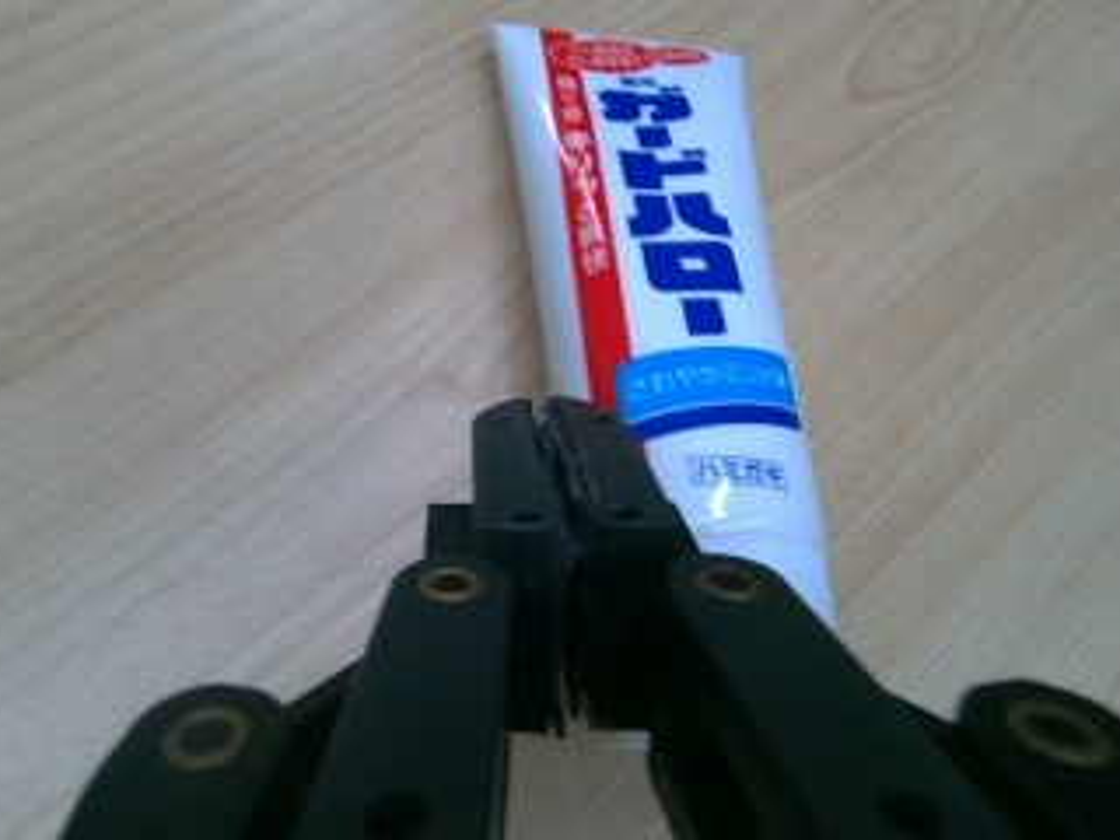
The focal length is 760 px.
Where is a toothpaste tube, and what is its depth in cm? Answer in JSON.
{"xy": [635, 155], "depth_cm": 14.5}
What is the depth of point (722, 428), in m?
0.121
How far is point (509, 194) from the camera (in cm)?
16.6
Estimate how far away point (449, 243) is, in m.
0.160
